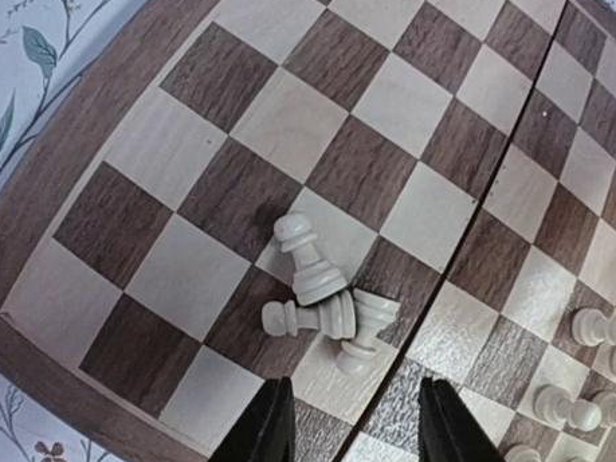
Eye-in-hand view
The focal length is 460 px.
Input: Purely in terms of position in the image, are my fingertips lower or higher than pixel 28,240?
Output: lower
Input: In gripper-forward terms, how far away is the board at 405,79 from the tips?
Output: 103 millimetres
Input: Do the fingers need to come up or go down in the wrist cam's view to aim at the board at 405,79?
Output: up
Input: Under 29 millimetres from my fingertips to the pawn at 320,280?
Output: no
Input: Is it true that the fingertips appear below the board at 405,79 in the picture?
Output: yes
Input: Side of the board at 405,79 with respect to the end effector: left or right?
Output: right
